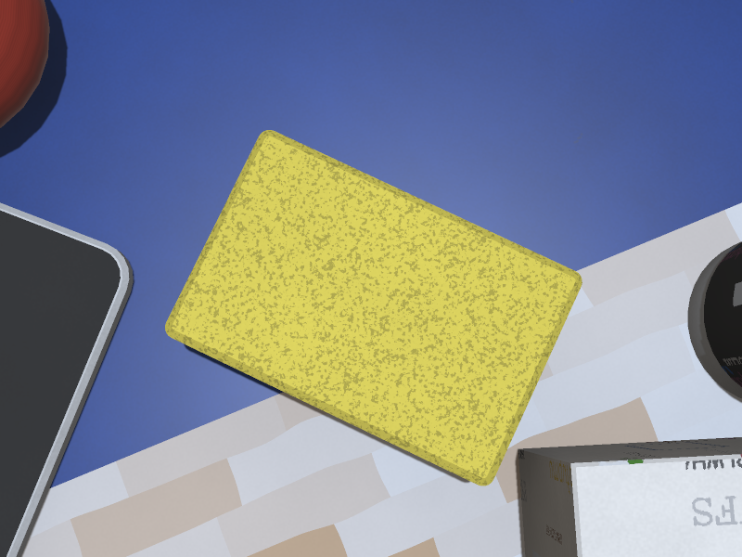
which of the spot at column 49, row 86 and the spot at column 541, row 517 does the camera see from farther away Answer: The spot at column 49, row 86
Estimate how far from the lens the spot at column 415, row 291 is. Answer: Roughly 25.7cm
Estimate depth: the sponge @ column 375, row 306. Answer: Roughly 25.7cm
